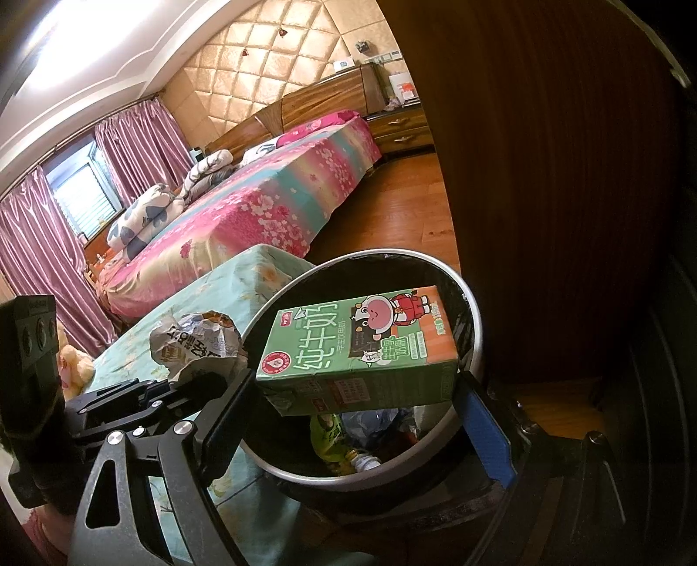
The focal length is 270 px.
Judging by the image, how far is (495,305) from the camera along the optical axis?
36.1 cm

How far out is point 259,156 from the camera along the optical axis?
73.28 inches

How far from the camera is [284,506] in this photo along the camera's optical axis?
127 mm

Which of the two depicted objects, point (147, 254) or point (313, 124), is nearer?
point (147, 254)

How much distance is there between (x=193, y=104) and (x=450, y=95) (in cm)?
311.2

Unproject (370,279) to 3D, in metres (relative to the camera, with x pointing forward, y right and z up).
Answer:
(0.235, 0.014, 0.018)

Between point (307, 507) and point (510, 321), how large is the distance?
378 millimetres

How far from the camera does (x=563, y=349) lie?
0.37 m

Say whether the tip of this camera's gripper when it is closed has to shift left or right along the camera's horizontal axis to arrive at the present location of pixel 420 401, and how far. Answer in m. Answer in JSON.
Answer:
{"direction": "right", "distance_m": 0.025}

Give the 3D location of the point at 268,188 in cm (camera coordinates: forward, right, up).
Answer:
(84.9, -30.0, 38.9)

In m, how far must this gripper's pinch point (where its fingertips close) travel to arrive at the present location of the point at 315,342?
0.04

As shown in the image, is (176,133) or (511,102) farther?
(176,133)

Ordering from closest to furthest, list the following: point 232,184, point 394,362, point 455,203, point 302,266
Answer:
point 394,362
point 455,203
point 302,266
point 232,184

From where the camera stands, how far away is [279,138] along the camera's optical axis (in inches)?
70.74

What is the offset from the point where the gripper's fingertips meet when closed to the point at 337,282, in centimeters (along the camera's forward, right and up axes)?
(11.0, -1.6, 5.2)

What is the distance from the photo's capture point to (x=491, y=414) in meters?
0.07

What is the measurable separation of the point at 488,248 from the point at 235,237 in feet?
2.17

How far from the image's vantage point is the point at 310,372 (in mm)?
94

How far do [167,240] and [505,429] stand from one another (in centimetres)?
119.8

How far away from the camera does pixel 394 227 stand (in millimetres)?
1179

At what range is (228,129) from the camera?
2.14 m

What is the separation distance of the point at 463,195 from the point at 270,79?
2491 mm

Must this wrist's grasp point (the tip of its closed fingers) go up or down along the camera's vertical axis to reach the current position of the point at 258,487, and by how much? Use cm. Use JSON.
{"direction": "down", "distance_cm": 8.8}

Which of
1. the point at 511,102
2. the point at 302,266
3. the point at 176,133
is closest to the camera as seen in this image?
the point at 511,102

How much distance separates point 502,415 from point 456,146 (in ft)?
0.86

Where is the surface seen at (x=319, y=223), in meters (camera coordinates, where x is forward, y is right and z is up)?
(1.048, -0.143, 0.311)

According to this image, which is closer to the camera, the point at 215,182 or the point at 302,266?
the point at 302,266
